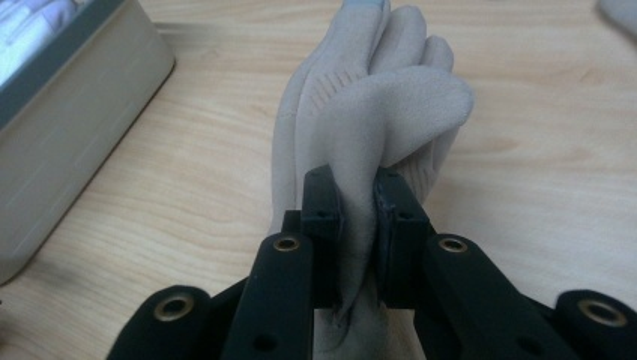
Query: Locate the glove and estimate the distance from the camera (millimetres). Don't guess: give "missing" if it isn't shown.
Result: (376, 96), 101 millimetres
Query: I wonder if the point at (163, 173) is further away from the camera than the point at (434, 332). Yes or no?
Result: yes
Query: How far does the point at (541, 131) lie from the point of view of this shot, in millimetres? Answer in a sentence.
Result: The point at (541, 131) sits about 195 millimetres away.
